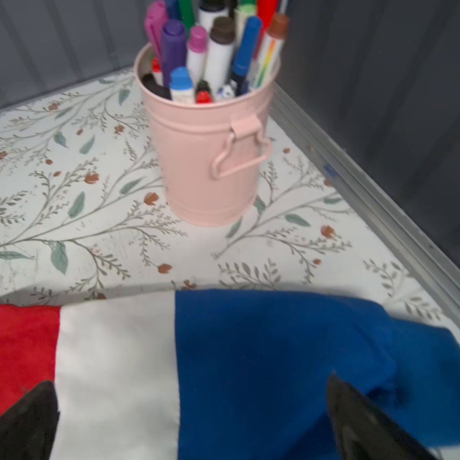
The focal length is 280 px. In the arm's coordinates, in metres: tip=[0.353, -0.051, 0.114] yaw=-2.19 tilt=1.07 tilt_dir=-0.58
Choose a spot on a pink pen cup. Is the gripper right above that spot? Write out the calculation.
Pink pen cup: at (213, 145)
Where the gripper would land: (211, 420)
Offset right in the picture ≈ 0.006 m
Offset up in the picture ≈ 0.138 m
Picture right, in the arm's axes = (cos(yaw), sin(yaw)) = (cos(-2.19), sin(-2.19)) = (-0.580, -0.814)
Picture up, in the arm's axes = (-sin(yaw), cos(yaw)) = (0.814, -0.580)
Move = offset right * picture right + offset up * picture up = 0.006 * (-0.580, -0.814) + 0.138 * (0.814, -0.580) = (0.109, -0.085) m
New position = tip + move = (0.353, -0.051) + (0.109, -0.085) = (0.462, -0.136) m
Distance to move = sqrt(0.109^2 + (-0.085)^2) = 0.138 m
Lined up (within 0.02 m)? 0.138 >= 0.02, so no
